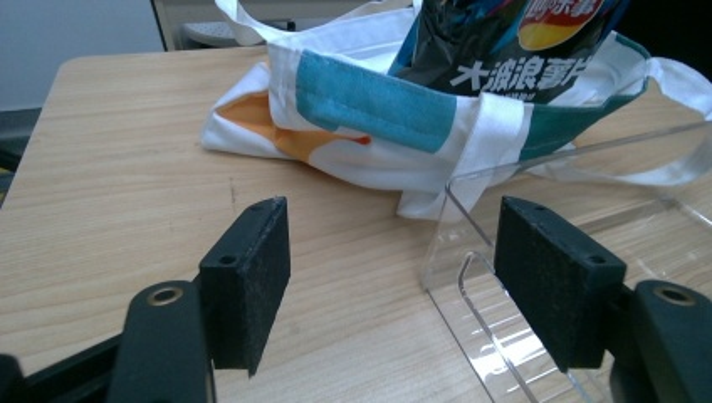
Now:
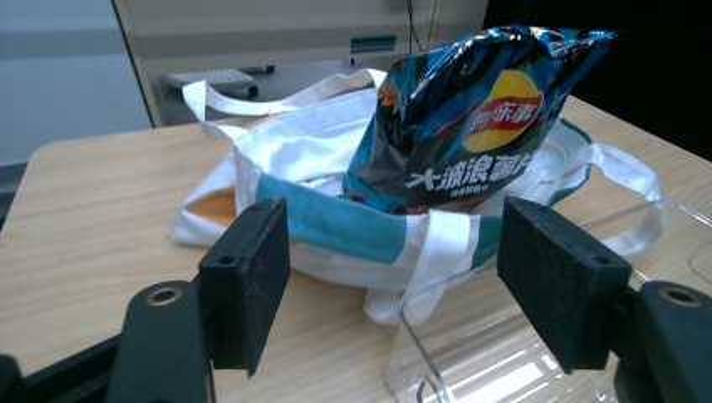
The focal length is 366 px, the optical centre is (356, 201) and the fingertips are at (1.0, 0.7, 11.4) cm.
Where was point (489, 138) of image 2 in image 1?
[544, 34]
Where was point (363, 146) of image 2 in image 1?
[402, 54]
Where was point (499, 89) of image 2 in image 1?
out of view
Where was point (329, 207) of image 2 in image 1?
[375, 84]
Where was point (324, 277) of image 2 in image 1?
[358, 181]
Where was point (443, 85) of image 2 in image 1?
out of view
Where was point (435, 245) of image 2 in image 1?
[487, 125]
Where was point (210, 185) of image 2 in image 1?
[243, 88]
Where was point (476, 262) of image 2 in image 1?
[523, 157]
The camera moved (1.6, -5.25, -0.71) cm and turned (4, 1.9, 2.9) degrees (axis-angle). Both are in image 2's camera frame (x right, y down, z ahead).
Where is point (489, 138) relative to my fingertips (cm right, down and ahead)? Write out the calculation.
In image 1: (544, 34)
Lens distortion: small
Without the rotation = (544, 34) rotated by (-4, -1.9, -2.9) degrees = (516, 58)
Parallax in y = 58 - 138 = -80 px
Pixels from centre = 58 - 201 = -143 px
Depth = (focal length * move down - pixels from centre * move ahead) / parallax = (366 * (-5.25) - (-143) * (-0.71)) / (-80) = (-1921.5 - 101.53) / (-80) = -2023.03 / (-80) = 25.3 cm
Right of the camera = (x - centre x) * depth / focal length = (489 - 356) * 25.3 / 366 = 9.2 cm
Down from the camera = (y - centre y) * depth / focal length = (138 - 201) * 25.3 / 366 = -4.4 cm
From the fingertips = (right, down, depth) - fingertips = (9.2, -4.4, 25.3) - (1.0, 0.7, 11.4) = (8.2, -5.1, 13.9) cm
Between the fingers? no
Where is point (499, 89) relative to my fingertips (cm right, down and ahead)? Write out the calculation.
In image 1: out of view, so can't triangulate
Depth ~ 22.1 cm
Right of the camera = (x - centre x) * depth / focal length = (499 - 356) * 22.1 / 366 = 8.6 cm
Down from the camera = (y - centre y) * depth / focal length = (89 - 201) * 22.1 / 366 = -6.8 cm
From the fingertips = (right, down, depth) - fingertips = (8.6, -6.8, 22.1) - (1.0, 0.7, 11.4) = (7.6, -7.5, 10.7) cm
Between the fingers? no
